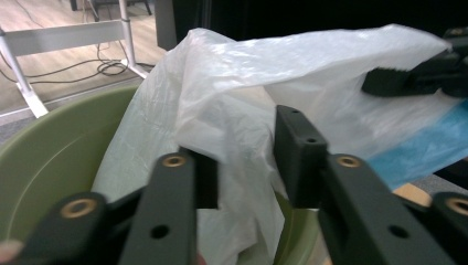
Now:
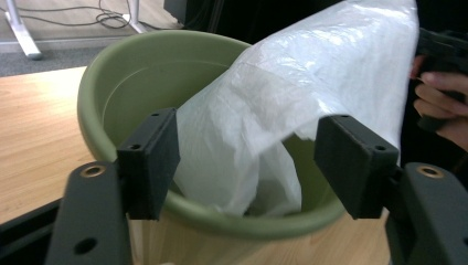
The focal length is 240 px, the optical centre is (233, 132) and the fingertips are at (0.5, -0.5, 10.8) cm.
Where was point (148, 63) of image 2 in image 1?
[84, 131]
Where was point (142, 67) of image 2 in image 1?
[77, 137]
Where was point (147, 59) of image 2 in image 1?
[84, 127]
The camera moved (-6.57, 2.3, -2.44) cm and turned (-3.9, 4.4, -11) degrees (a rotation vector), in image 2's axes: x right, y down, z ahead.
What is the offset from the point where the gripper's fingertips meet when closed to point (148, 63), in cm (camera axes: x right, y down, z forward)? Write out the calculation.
Same point in image 1: (84, 131)
Lens distortion: small
Without the rotation = (84, 131) rotated by (3.9, -4.4, 11) degrees = (61, 82)
Parallax in x = 61 − 148 = -87 px
Pixels from centre = 61 − 233 = -172 px
Depth = (focal length × move right − pixels from centre × move ahead) / parallax = (240 × (-6.57) − (-172) × (-2.44)) / (-87) = (-1576.8 − 419.68) / (-87) = -1996.48 / (-87) = 22.9 cm
Right of the camera = (x − centre x) × depth / focal length = (148 − 233) × 22.9 / 240 = -8.1 cm
Down from the camera = (y − centre y) × depth / focal length = (63 − 132) × 22.9 / 240 = -6.6 cm
Offset = (right, down, depth) − fingertips = (-8.1, -6.6, 22.9) − (0.5, -0.5, 10.8) = (-8.6, -6.1, 12.1) cm
If I closed now, would that point be between the fingertips? no
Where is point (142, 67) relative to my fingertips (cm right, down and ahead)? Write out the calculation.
Same point in image 1: (77, 137)
Lens distortion: small
Without the rotation = (77, 137) rotated by (3.9, -4.4, 11) degrees = (52, 87)
Parallax in x = 52 − 142 = -90 px
Pixels from centre = 52 − 233 = -181 px
Depth = (focal length × move right − pixels from centre × move ahead) / parallax = (240 × (-6.57) − (-181) × (-2.44)) / (-90) = (-1576.8 − 441.64) / (-90) = -2018.44 / (-90) = 22.4 cm
Right of the camera = (x − centre x) × depth / focal length = (142 − 233) × 22.4 / 240 = -8.5 cm
Down from the camera = (y − centre y) × depth / focal length = (67 − 132) × 22.4 / 240 = -6.1 cm
Offset = (right, down, depth) − fingertips = (-8.5, -6.1, 22.4) − (0.5, -0.5, 10.8) = (-9.0, -5.6, 11.6) cm
If I closed now, would that point be between the fingertips? no
